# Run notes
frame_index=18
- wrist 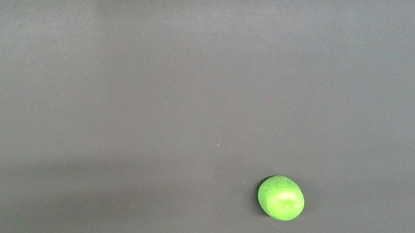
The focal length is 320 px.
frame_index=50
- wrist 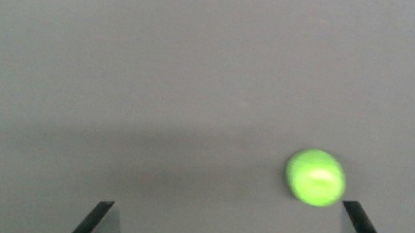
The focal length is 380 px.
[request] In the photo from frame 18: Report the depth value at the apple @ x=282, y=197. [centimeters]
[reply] 53.9 centimetres
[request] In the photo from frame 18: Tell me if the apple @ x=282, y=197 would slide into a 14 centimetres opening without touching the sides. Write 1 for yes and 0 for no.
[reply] 1
